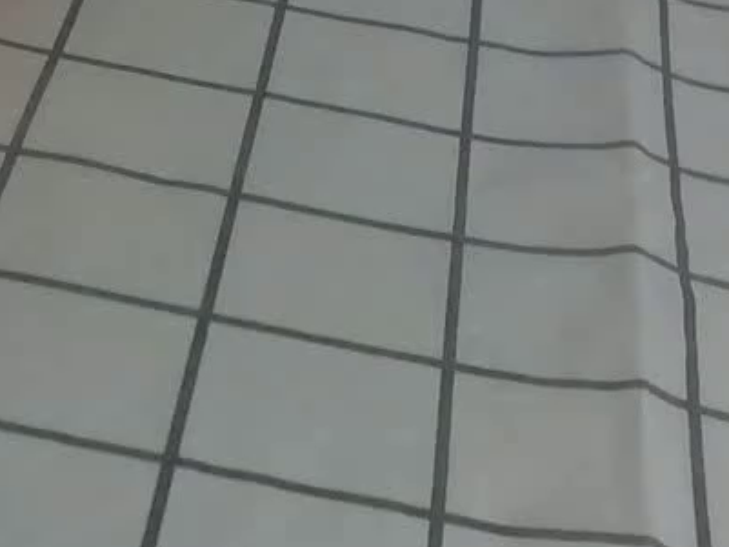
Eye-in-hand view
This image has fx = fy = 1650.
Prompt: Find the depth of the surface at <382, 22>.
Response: 42.3 cm

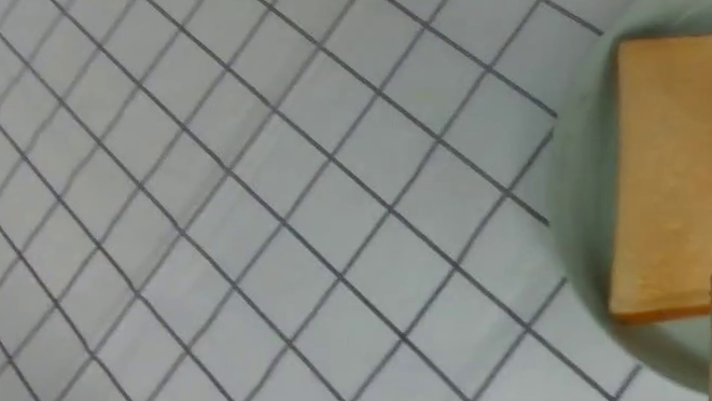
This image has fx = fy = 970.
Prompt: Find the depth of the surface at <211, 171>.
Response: 53.2 cm

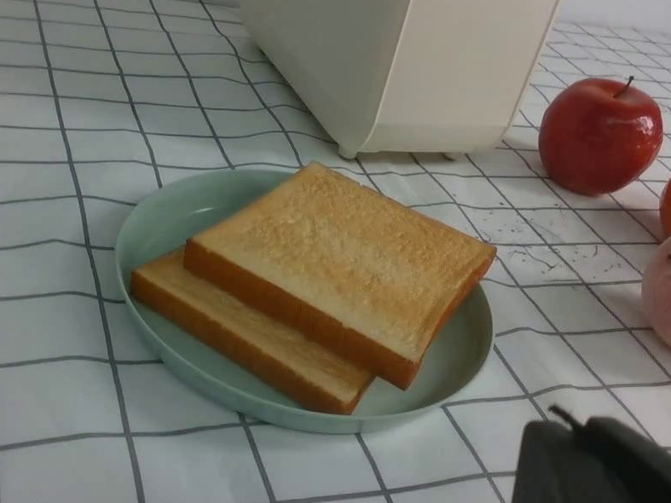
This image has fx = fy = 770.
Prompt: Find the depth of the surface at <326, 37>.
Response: 50.5 cm

